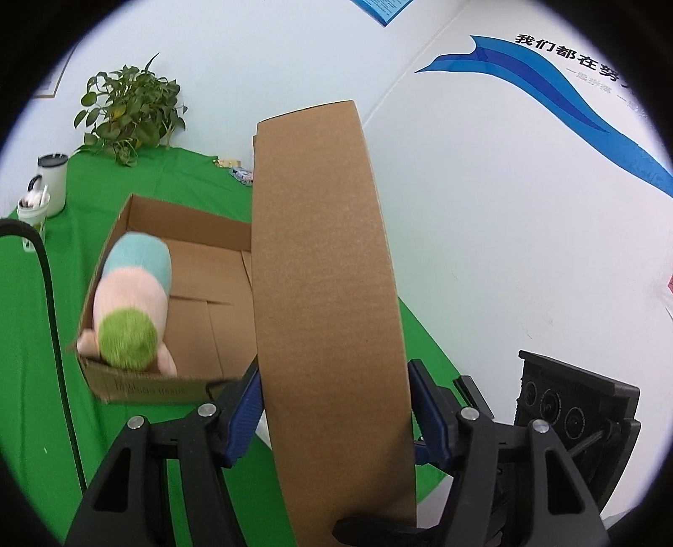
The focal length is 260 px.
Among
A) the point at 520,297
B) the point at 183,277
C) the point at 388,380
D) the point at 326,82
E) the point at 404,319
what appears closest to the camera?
the point at 388,380

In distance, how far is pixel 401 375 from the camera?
0.093 m

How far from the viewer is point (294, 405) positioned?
0.316ft

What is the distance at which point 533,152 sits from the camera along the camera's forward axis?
1.924 ft

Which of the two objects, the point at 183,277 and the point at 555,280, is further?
the point at 555,280

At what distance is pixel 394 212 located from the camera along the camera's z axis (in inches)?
40.16

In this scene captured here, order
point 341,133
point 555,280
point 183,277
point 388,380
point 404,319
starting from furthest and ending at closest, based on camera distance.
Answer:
point 404,319 → point 555,280 → point 183,277 → point 341,133 → point 388,380

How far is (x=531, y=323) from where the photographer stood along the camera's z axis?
0.594m

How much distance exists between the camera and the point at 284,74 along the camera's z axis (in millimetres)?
878

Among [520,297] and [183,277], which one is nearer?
[183,277]

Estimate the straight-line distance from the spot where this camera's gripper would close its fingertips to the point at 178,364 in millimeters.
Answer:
253

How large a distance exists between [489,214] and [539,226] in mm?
181

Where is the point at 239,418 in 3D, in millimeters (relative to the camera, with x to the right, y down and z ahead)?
(-34, 44, 76)

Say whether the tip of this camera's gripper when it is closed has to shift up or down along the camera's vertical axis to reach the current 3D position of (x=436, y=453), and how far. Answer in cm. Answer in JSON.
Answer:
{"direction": "down", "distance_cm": 2.1}

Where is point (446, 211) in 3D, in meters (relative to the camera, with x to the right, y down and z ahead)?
(0.389, -0.287, 0.845)

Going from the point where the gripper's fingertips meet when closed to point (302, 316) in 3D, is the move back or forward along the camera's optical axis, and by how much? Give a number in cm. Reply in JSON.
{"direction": "back", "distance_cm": 2.8}

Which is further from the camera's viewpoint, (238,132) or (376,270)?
(238,132)

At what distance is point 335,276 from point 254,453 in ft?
0.853

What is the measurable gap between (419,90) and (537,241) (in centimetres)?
94.7

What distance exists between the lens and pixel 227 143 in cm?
101.3

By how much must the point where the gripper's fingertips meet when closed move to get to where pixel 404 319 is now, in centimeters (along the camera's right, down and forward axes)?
(21.0, 5.8, 67.7)

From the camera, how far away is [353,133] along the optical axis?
11.4 cm

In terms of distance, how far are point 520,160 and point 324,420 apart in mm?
954

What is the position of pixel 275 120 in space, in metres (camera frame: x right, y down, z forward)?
(-0.037, -0.100, 0.124)

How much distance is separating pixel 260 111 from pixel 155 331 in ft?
3.942

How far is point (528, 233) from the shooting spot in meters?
0.618
